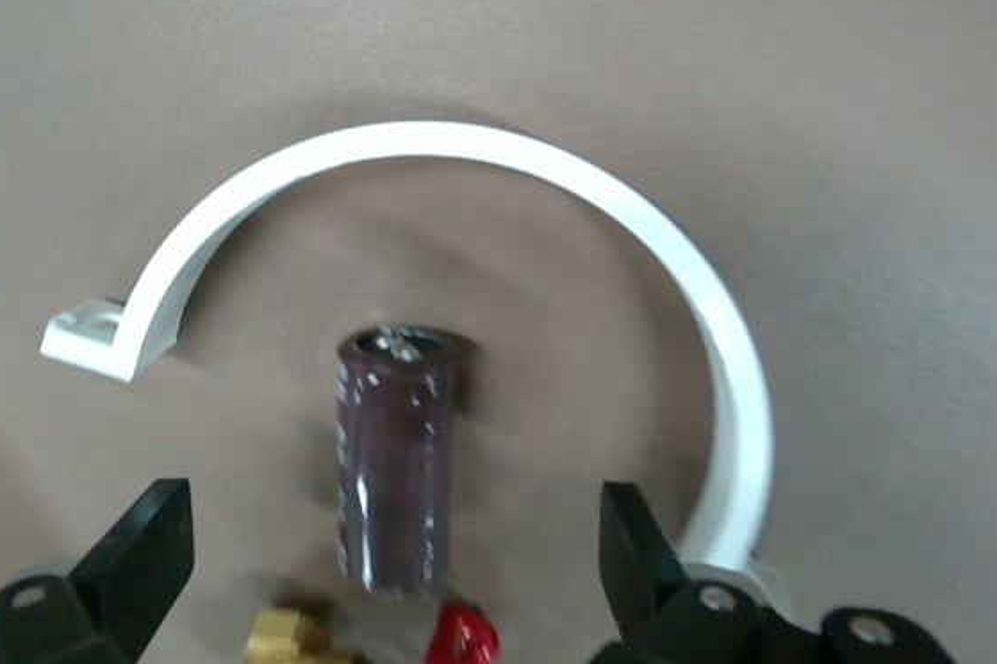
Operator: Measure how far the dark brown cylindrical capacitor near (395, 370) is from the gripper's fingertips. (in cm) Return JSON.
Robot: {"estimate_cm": 3.6}
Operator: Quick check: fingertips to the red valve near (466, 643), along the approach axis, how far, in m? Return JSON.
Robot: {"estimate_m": 0.009}
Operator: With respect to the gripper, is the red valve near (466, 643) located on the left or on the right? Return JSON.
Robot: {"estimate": "right"}
